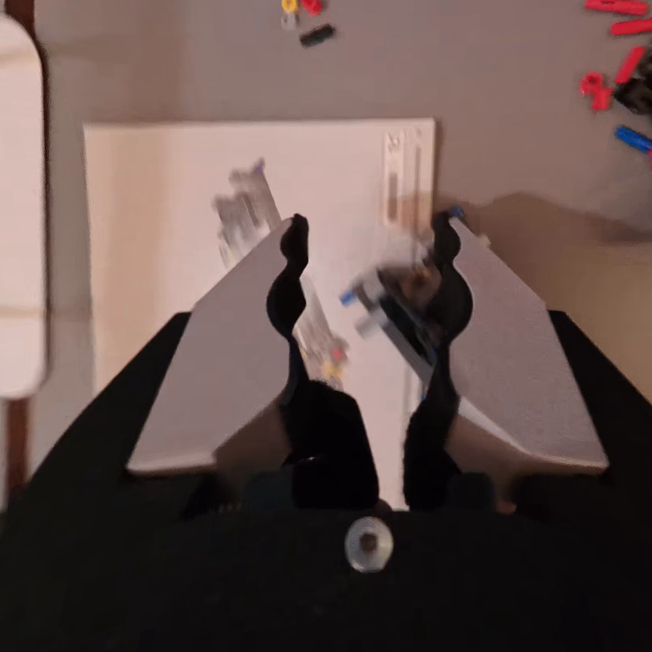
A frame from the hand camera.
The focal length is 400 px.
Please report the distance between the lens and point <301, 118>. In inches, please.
7.4 inches
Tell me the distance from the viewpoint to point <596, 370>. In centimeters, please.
7.4 centimeters
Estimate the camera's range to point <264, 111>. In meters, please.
0.194 meters
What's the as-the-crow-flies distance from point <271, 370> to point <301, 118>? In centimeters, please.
15.5 centimeters
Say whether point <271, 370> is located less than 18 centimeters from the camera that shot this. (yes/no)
Yes
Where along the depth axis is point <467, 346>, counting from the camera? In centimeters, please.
8.2 centimeters
